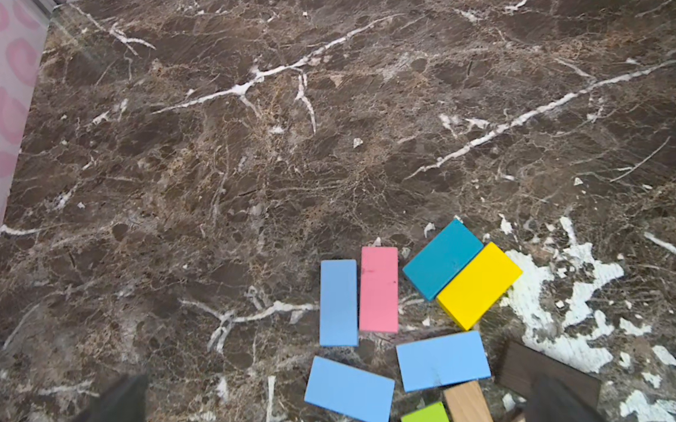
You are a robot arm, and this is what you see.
Measured from the camera, the surface at (384, 360) is 313 millimeters away.
The distance from the camera to the surface at (370, 271) is 322 millimeters.
Looking through the camera, the surface at (188, 299) is about 352 millimeters away.
From the viewpoint of this photo, the surface at (518, 69) is 380 millimeters away.
